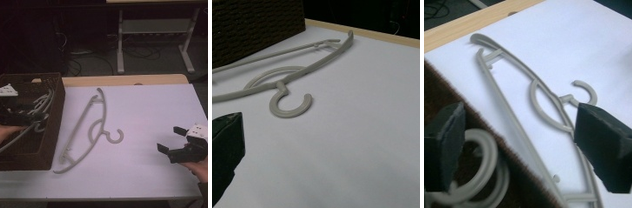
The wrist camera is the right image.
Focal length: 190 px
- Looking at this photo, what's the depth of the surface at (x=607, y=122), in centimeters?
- 8.2 centimeters
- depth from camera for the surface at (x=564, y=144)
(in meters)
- 0.317 meters
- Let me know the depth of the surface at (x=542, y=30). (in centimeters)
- 49.3 centimeters
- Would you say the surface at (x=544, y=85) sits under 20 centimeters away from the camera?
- no
